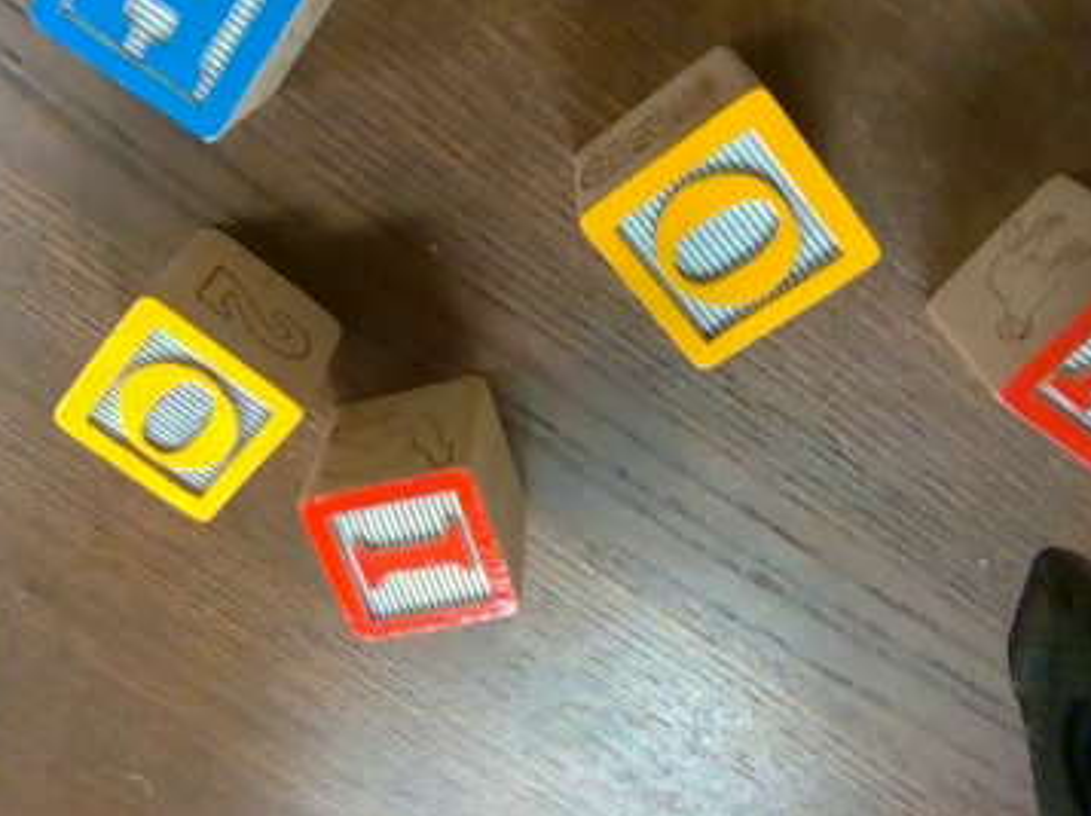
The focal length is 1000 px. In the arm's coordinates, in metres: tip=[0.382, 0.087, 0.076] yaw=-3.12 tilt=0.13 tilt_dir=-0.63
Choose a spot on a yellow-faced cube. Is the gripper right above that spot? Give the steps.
Yellow-faced cube: at (722, 227)
Where the gripper would land: (508, 297)
Error right in the image ≈ 0.030 m
Error up in the image ≈ 0.024 m
Image right, in the arm's axes = (cos(yaw), sin(yaw)) = (cos(-3.12), sin(-3.12)) = (-1.000, -0.022)
Image up, in the arm's axes = (-sin(yaw), cos(yaw)) = (0.022, -1.000)
Move = error right × image right + error up × image up = 0.030 × (-1.000, -0.022) + 0.024 × (0.022, -1.000) = (-0.029, -0.025) m
Goal = tip + move = (0.382, 0.087) + (-0.029, -0.025) = (0.353, 0.062) m
Distance to move = √((-0.029)² + (-0.025)²) = 0.038 m
Lined up (within 0.02 m)? 0.038 ≥ 0.02, so no
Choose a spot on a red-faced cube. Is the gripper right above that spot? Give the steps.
Red-faced cube: at (411, 505)
Where the gripper would land: (508, 297)
Error right in the image ≈ -0.014 m
Error up in the image ≈ -0.025 m
Image right, in the arm's axes = (cos(yaw), sin(yaw)) = (cos(-3.12), sin(-3.12)) = (-1.000, -0.022)
Image up, in the arm's axes = (-sin(yaw), cos(yaw)) = (0.022, -1.000)
Move = error right × image right + error up × image up = -0.014 × (-1.000, -0.022) + (-0.025) × (0.022, -1.000) = (0.013, 0.025) m
Goal = tip + move = (0.382, 0.087) + (0.013, 0.025) = (0.395, 0.112) m
Distance to move = √(0.013² + 0.025²) = 0.028 m
Lined up (within 0.02 m)? 0.028 ≥ 0.02, so no
